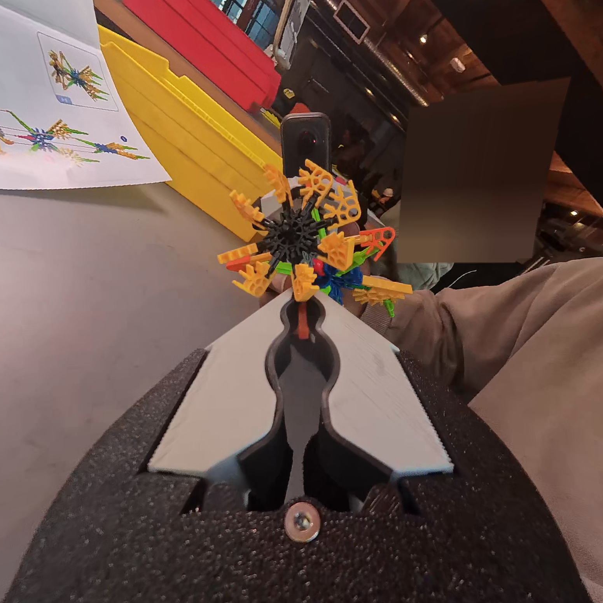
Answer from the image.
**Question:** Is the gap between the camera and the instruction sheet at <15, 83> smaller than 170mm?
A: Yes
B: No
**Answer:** B

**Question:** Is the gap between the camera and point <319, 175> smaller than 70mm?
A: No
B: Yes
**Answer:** A

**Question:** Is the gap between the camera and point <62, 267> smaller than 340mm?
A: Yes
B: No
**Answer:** A

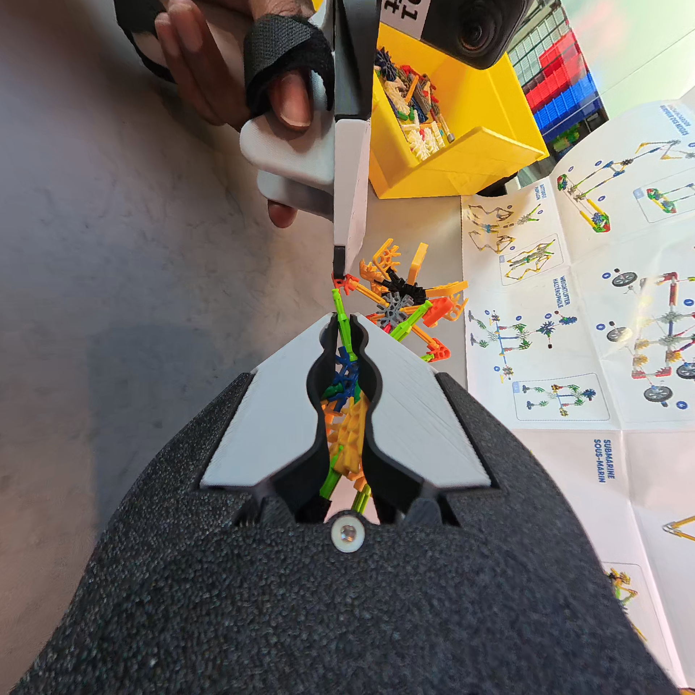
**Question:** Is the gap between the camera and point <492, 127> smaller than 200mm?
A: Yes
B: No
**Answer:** B

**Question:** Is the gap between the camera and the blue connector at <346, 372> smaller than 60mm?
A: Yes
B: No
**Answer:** B

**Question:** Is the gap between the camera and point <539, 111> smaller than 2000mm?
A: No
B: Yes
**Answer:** A

